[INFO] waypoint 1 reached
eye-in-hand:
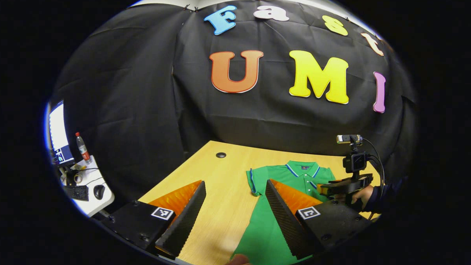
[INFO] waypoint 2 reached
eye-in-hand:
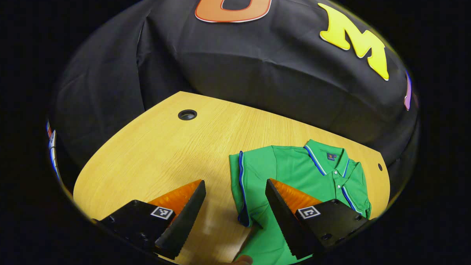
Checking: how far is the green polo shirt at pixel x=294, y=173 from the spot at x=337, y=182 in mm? I get 124 millimeters.
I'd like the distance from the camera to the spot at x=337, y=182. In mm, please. Around 189 millimeters.
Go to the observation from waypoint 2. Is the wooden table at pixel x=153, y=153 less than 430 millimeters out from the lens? Yes.
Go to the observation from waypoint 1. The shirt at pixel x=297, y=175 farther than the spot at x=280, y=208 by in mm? The shirt at pixel x=297, y=175 is farther by 357 millimeters.
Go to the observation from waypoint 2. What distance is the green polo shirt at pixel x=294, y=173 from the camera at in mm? Estimated at 215 millimeters.
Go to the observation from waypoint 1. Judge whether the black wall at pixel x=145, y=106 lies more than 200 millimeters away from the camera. Yes.
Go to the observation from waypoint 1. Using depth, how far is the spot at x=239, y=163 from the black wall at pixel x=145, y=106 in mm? ~601 millimeters
